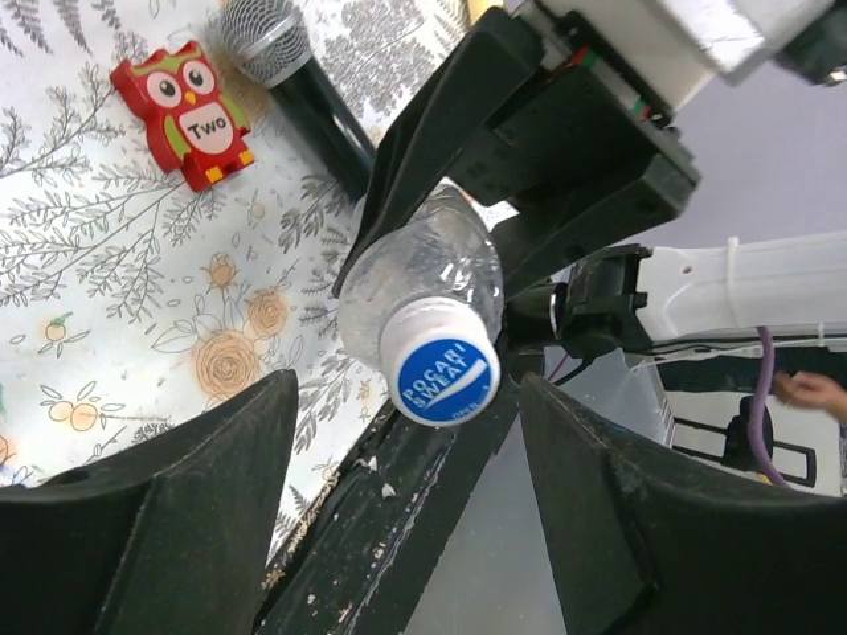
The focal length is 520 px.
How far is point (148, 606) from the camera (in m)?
0.071
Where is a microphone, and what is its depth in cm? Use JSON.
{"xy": [262, 33], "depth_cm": 28.4}
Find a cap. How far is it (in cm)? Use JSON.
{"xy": [437, 351], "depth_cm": 13.0}
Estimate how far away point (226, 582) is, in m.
0.095
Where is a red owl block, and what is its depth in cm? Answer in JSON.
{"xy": [195, 125], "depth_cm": 27.5}
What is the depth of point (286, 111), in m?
0.330
